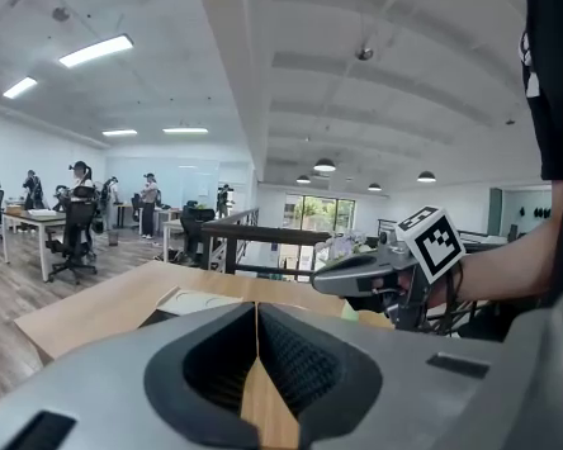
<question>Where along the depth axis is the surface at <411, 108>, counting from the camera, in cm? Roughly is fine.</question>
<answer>369cm.</answer>
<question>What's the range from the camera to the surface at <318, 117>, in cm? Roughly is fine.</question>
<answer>454cm.</answer>
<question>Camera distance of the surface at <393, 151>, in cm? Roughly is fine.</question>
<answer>564cm.</answer>
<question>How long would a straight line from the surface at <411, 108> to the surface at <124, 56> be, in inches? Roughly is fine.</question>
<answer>242in.</answer>
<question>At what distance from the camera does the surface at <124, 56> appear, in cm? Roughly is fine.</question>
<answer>203cm.</answer>
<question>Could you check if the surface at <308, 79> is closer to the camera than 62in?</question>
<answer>Nope.</answer>
